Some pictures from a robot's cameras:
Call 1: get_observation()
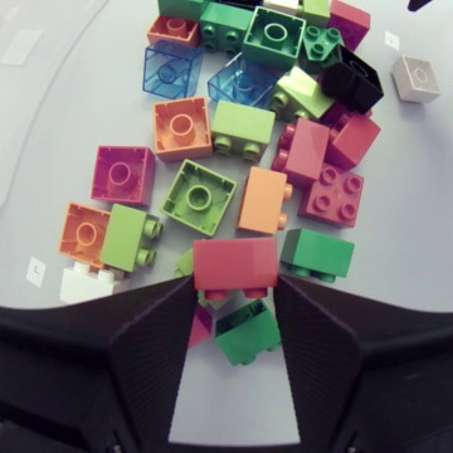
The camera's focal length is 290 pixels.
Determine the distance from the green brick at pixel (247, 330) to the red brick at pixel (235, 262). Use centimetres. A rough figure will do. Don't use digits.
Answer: Five centimetres
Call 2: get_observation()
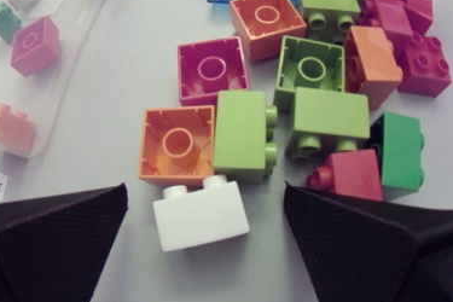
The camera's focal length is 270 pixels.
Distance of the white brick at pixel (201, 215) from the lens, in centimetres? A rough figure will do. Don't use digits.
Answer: Nine centimetres
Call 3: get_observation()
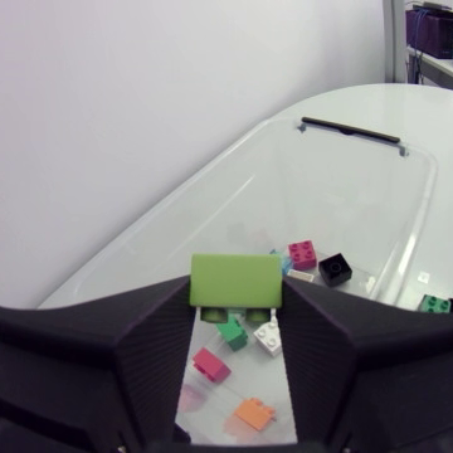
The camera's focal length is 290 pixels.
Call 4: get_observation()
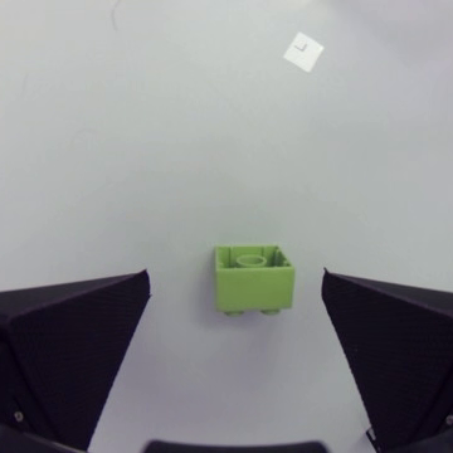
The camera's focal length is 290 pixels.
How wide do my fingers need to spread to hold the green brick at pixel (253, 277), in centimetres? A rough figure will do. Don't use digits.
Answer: Three centimetres
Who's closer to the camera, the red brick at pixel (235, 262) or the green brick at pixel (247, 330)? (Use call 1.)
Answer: The red brick
